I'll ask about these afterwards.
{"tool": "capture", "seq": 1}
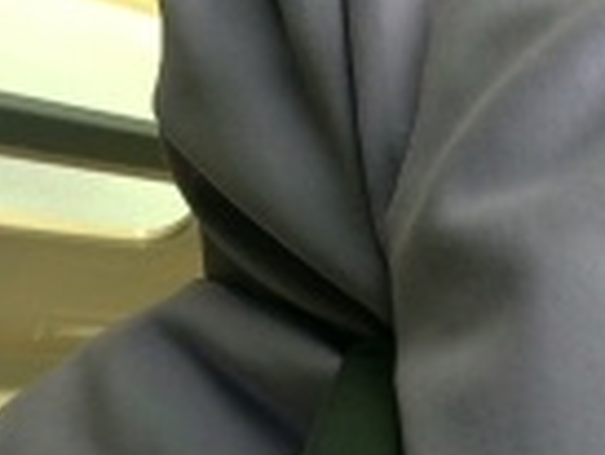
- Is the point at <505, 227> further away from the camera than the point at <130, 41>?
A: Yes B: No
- B: No
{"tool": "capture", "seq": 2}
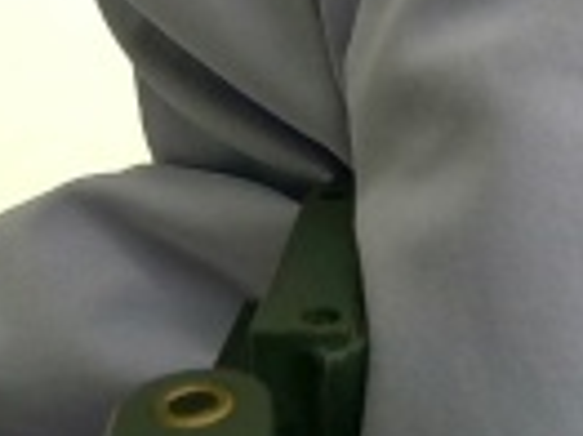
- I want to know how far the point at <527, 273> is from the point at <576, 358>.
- 7 mm
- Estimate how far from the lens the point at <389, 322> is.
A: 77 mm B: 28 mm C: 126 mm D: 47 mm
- A: 77 mm
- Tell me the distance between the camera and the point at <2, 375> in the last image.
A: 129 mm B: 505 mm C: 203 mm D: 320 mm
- A: 129 mm
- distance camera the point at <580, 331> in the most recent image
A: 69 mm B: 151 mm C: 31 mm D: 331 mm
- A: 69 mm
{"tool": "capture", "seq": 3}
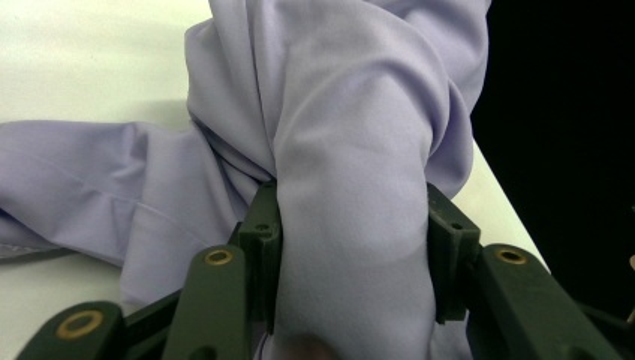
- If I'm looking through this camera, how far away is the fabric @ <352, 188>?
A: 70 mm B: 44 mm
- A: 70 mm
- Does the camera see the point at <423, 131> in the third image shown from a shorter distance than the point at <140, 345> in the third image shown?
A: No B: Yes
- A: No
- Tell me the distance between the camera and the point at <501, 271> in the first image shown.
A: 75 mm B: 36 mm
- A: 75 mm
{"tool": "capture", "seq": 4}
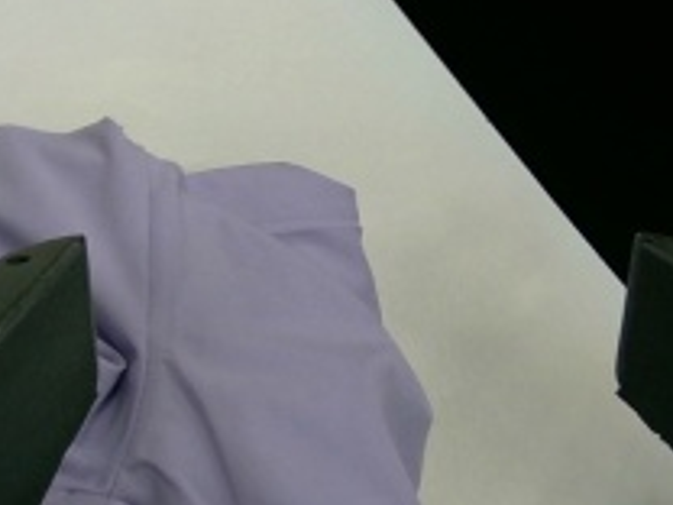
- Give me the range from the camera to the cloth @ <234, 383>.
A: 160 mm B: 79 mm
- A: 160 mm
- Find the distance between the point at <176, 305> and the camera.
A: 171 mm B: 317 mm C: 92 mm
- A: 171 mm
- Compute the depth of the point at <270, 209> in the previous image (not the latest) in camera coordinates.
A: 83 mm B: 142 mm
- A: 83 mm
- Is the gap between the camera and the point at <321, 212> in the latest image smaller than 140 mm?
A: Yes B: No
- B: No
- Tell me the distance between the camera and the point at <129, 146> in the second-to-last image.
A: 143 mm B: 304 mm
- A: 143 mm
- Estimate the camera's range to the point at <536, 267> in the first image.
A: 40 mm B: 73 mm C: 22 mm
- B: 73 mm
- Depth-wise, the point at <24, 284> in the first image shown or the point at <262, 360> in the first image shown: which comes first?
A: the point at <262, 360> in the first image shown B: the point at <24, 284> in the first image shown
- A: the point at <262, 360> in the first image shown
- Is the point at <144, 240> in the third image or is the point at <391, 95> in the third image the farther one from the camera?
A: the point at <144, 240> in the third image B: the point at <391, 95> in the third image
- A: the point at <144, 240> in the third image
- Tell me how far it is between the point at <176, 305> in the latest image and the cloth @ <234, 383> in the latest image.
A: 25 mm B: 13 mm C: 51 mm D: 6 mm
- A: 25 mm
